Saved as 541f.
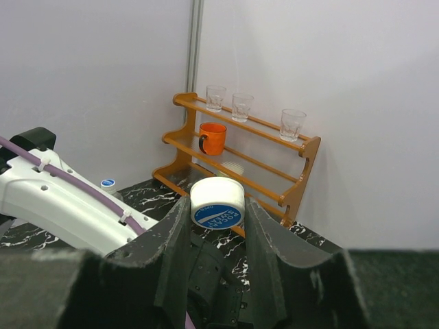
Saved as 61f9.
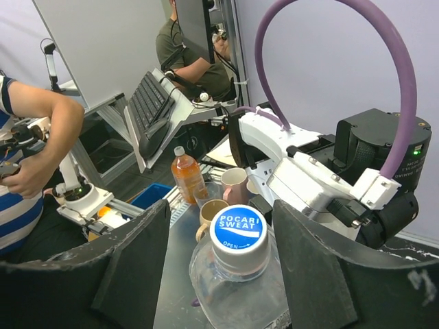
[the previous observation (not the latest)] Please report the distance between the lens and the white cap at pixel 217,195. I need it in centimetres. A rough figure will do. roughly 13 centimeters
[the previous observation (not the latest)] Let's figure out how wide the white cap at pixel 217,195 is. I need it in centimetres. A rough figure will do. roughly 3 centimeters
